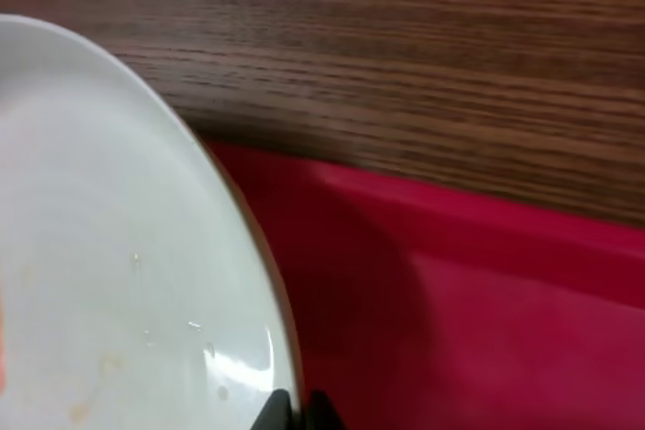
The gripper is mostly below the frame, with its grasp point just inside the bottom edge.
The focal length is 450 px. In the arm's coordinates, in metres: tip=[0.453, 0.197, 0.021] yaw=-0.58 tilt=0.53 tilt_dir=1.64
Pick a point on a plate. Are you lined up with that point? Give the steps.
Plate: pixel (55, 276)
Going straight down, the gripper lands at: (331, 377)
Offset right in the image ≈ -0.082 m
Offset up in the image ≈ 0.025 m
Image right, in the arm's axes = (cos(yaw), sin(yaw)) = (cos(-0.58), sin(-0.58)) = (0.836, -0.548)
Image up, in the arm's axes = (-sin(yaw), cos(yaw)) = (0.548, 0.836)
Move = offset right * image right + offset up * image up = -0.082 * (0.836, -0.548) + 0.025 * (0.548, 0.836) = (-0.055, 0.066) m
New position = tip + move = (0.453, 0.197) + (-0.055, 0.066) = (0.398, 0.263) m
Length of the move = sqrt((-0.055)^2 + 0.066^2) = 0.086 m
Lined up (within 0.02 m)? 0.086 >= 0.02, so no
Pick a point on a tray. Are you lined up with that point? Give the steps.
Tray: pixel (524, 343)
Going straight down, the gripper lands at: (331, 377)
Offset right in the image ≈ 0.047 m
Offset up in the image ≈ 0.013 m
Image right, in the arm's axes = (cos(yaw), sin(yaw)) = (cos(-0.58), sin(-0.58)) = (0.836, -0.548)
Image up, in the arm's axes = (-sin(yaw), cos(yaw)) = (0.548, 0.836)
Move = offset right * image right + offset up * image up = 0.047 * (0.836, -0.548) + 0.013 * (0.548, 0.836) = (0.046, -0.015) m
New position = tip + move = (0.453, 0.197) + (0.046, -0.015) = (0.499, 0.182) m
Length of the move = sqrt(0.046^2 + (-0.015)^2) = 0.048 m
Lined up (within 0.02 m)? 0.048 >= 0.02, so no
